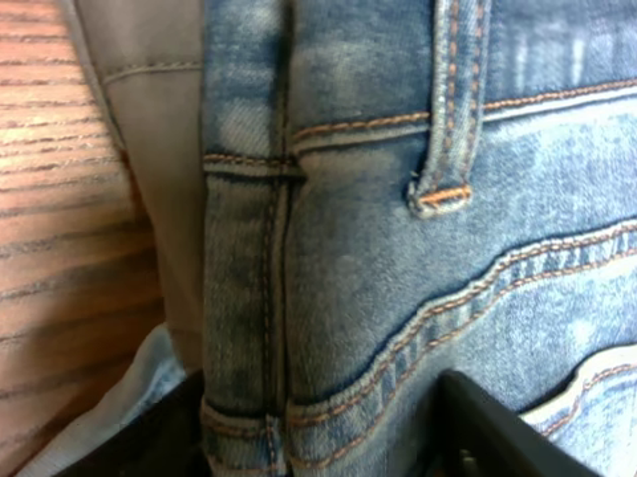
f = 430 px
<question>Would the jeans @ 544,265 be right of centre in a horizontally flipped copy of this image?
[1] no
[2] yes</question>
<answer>[1]</answer>
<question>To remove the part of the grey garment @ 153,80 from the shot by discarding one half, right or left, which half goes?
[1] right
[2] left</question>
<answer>[2]</answer>
